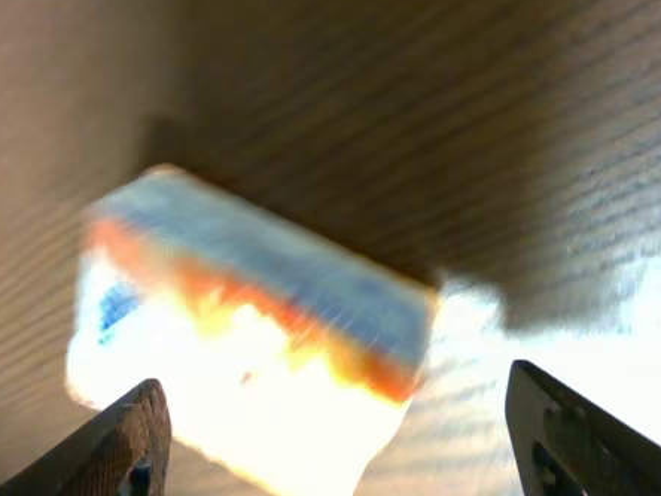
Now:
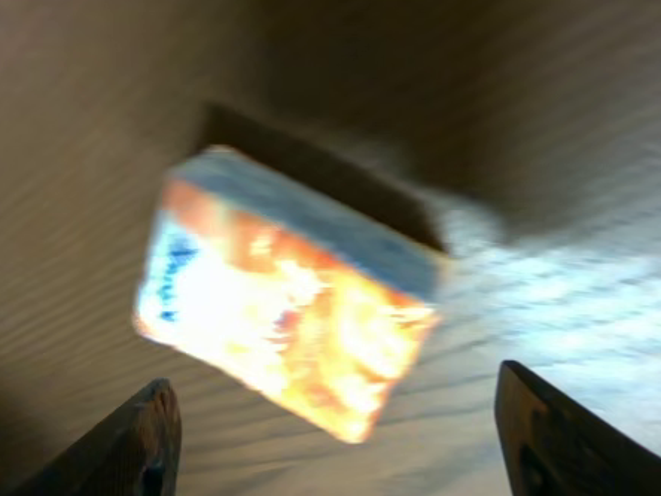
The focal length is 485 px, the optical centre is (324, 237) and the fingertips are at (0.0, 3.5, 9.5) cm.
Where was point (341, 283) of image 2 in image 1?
[311, 339]
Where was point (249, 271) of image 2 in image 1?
[199, 324]
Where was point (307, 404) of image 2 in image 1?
[275, 477]
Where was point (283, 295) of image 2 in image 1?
[242, 352]
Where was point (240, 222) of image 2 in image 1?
[185, 263]
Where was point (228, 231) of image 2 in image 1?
[171, 275]
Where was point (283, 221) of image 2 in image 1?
[237, 261]
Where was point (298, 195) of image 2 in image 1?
[256, 226]
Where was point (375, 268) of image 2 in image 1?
[352, 320]
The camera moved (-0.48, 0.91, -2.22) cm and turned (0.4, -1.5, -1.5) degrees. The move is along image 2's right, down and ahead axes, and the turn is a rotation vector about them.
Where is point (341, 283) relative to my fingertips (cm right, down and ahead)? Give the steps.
Match in image 1: (311, 339)
Lens distortion: small
Without the rotation = (311, 339) rotated by (-0.4, 1.5, 1.5) degrees = (321, 342)
Shift in y = 342 - 283 = 59 px
Pixels from centre = 342 - 237 = 105 px
Depth = (focal length * move down - pixels from centre * move ahead) / shift = (485 * 0.91 - 105 * (-2.22)) / 59 = (441.35 - (-233.1)) / 59 = 674.45 / 59 = 11.4 cm
Right of the camera = (x - centre x) * depth / focal length = (341 - 324) * 11.4 / 485 = 0.4 cm
Down from the camera = (y - centre y) * depth / focal length = (283 - 237) * 11.4 / 485 = 1.1 cm
Offset = (right, down, depth) - fingertips = (0.4, 1.1, 11.4) - (0.0, 3.5, 9.5) = (0.4, -2.4, 1.9) cm
Is that point where the fingertips would close? no
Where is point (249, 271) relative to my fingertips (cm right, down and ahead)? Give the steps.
Match in image 1: (199, 324)
Lens distortion: small
Without the rotation = (199, 324) rotated by (-0.4, 1.5, 1.5) degrees = (210, 324)
Shift in y = 324 - 271 = 53 px
Pixels from centre = 324 - 237 = 87 px
Depth = (focal length * move down - pixels from centre * move ahead) / shift = (485 * 0.91 - 87 * (-2.22)) / 53 = (441.35 - (-193.14)) / 53 = 634.49 / 53 = 12.0 cm
Right of the camera = (x - centre x) * depth / focal length = (249 - 324) * 12.0 / 485 = -1.9 cm
Down from the camera = (y - centre y) * depth / focal length = (271 - 237) * 12.0 / 485 = 0.8 cm
Offset = (right, down, depth) - fingertips = (-1.9, 0.8, 12.0) - (0.0, 3.5, 9.5) = (-1.9, -2.7, 2.5) cm
Is that point where the fingertips would close? no
